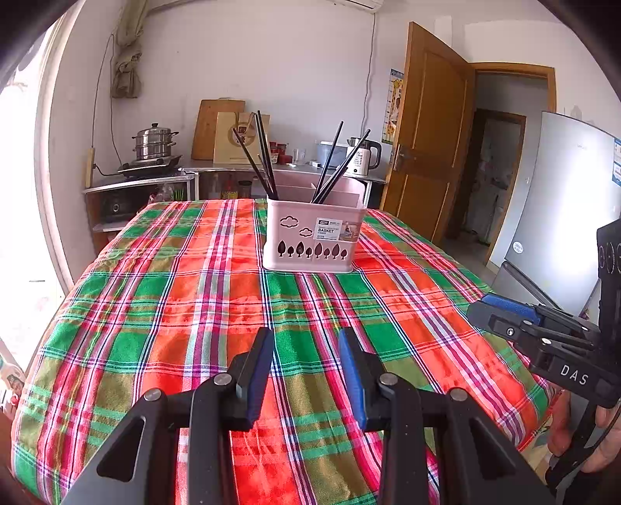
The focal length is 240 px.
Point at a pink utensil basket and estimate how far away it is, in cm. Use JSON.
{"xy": [309, 237], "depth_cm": 35.1}
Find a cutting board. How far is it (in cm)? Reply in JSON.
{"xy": [203, 142], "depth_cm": 130.9}
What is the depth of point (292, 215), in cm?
32.9
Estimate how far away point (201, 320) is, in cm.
25.1
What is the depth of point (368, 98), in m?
1.441
